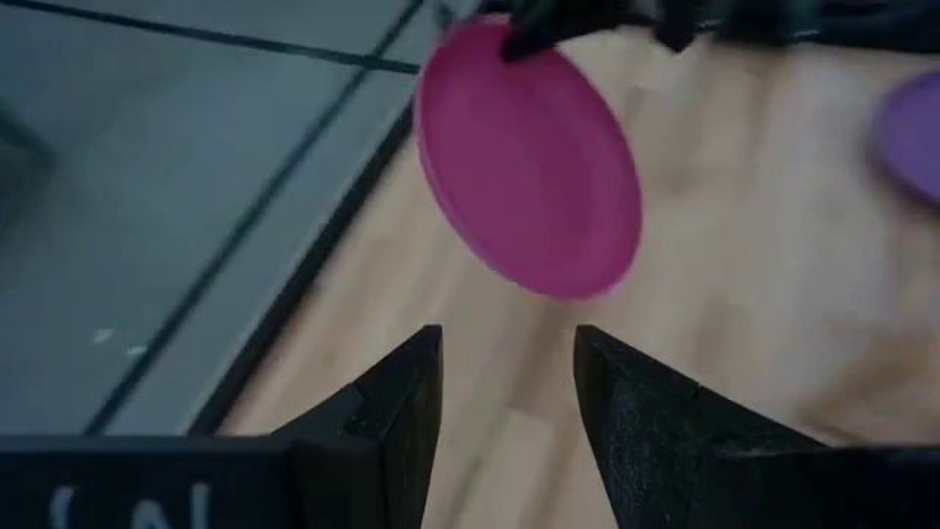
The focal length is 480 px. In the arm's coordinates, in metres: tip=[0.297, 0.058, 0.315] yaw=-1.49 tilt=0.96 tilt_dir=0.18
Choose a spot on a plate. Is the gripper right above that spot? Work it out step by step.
Plate: at (530, 175)
Going straight down, the gripper lands at: (550, 524)
Gap right in the image: about 0.009 m (measured in the arm's xy plane; from this camera angle, the point appears left of the landing spot)
Gap up in the image: about 0.199 m
Image right, in the arm's axes = (cos(yaw), sin(yaw)) = (cos(-1.49), sin(-1.49)) = (0.081, -0.997)
Image up, in the arm's axes = (-sin(yaw), cos(yaw)) = (0.997, 0.081)
Move = gap right * image right + gap up * image up = 0.009 * (0.081, -0.997) + 0.199 * (0.997, 0.081) = (0.199, 0.007) m
Goal = tip + move = (0.297, 0.058) + (0.199, 0.007) = (0.496, 0.065) m
Distance to move = sqrt(0.199^2 + 0.007^2) = 0.199 m
Lined up (within 0.02 m)? 0.199 >= 0.02, so no
